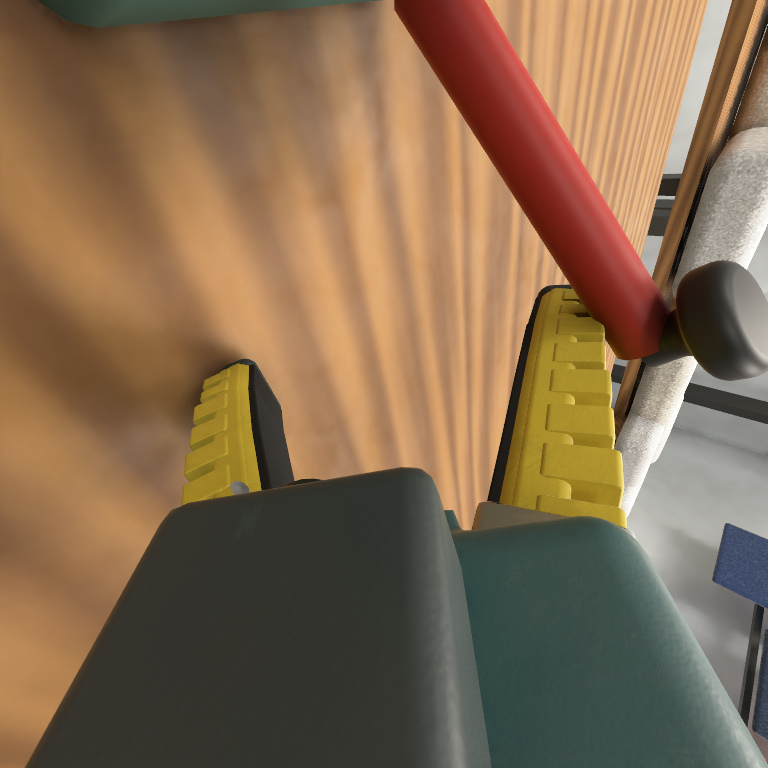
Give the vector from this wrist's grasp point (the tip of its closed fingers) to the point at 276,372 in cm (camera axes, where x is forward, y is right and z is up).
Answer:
(2.0, -5.2, -0.6)

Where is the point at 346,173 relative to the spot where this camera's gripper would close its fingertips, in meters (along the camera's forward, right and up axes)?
(0.015, -0.020, 0.080)

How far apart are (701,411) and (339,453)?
5.48 meters

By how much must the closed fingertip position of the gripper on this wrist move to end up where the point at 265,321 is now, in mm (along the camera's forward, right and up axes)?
(8, -53, 15)

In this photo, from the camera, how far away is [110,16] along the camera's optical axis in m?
0.08

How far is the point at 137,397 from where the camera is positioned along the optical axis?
0.12 m

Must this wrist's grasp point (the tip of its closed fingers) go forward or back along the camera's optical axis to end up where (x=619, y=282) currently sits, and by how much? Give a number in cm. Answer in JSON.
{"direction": "back", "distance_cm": 5.3}

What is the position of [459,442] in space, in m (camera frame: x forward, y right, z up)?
(0.342, 0.071, -0.055)

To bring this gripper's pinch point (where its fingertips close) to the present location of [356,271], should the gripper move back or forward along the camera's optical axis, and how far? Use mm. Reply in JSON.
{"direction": "forward", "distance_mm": 37}

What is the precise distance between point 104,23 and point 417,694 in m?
0.13

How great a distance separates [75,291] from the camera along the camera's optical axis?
0.10 meters

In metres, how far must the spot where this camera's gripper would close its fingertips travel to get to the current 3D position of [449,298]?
0.12

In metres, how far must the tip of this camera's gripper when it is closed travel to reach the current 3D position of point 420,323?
0.10

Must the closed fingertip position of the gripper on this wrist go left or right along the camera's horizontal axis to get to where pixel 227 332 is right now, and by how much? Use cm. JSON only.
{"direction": "left", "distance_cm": 6.4}

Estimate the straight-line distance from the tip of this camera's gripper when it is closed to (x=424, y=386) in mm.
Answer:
123

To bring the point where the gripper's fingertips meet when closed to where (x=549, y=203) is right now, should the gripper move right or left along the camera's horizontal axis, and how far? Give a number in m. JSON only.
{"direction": "right", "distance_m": 0.036}

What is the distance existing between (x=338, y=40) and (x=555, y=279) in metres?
0.33

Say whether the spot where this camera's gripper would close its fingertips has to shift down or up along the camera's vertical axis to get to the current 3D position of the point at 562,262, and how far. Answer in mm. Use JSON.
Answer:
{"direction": "up", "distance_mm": 21}

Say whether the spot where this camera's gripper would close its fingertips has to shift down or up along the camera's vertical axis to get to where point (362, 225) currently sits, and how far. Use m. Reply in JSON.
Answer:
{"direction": "up", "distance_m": 0.065}

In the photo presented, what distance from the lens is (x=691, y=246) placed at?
148.0 centimetres
